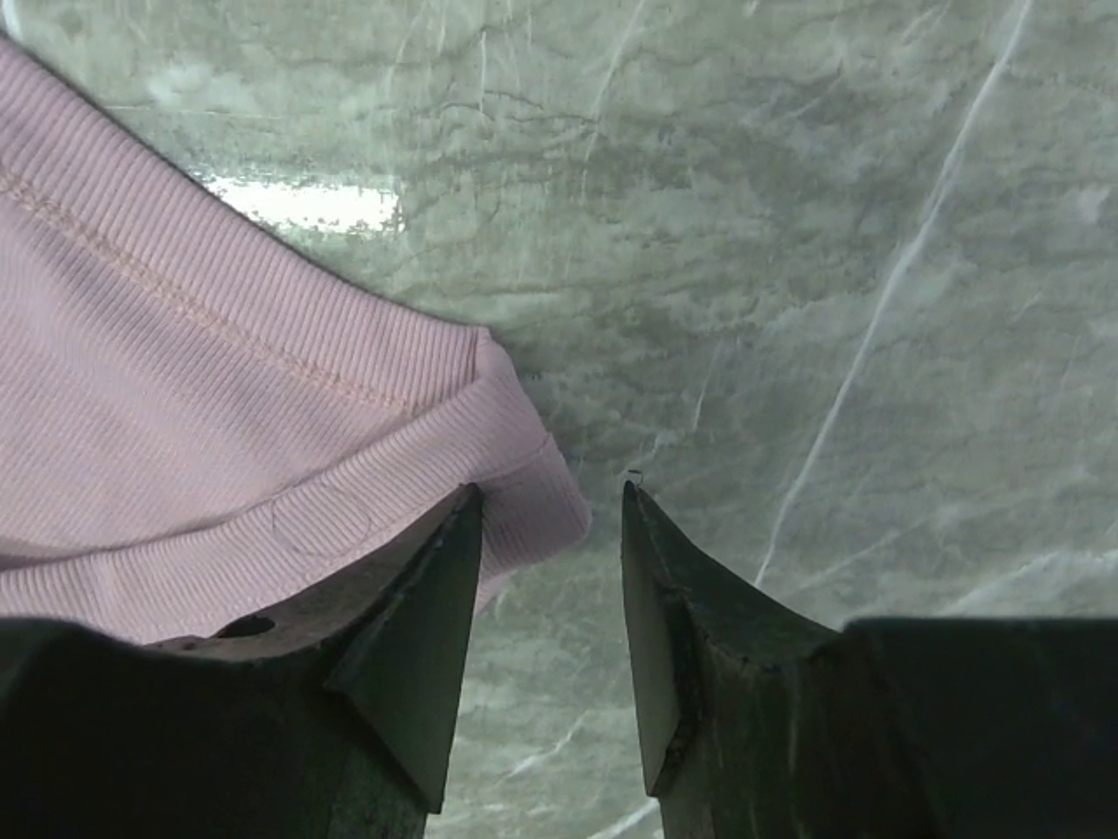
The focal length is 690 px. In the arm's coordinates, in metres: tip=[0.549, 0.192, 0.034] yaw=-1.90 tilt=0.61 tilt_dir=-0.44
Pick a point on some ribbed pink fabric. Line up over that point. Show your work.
Ribbed pink fabric: at (227, 420)
Spot straight below the gripper: (547, 484)
Error right in the image ≈ -0.071 m
Error up in the image ≈ 0.016 m
Image right, in the arm's axes = (cos(yaw), sin(yaw)) = (cos(-1.90), sin(-1.90)) = (-0.323, -0.946)
Image up, in the arm's axes = (-sin(yaw), cos(yaw)) = (0.946, -0.323)
Move = error right · image right + error up · image up = -0.071 · (-0.323, -0.946) + 0.016 · (0.946, -0.323) = (0.038, 0.062) m
Target = tip + move = (0.549, 0.192) + (0.038, 0.062) = (0.587, 0.254) m
Length of the move = √(0.038² + 0.062²) = 0.073 m
Lined up before moving (within 0.02 m)? 0.073 ≥ 0.02, so no
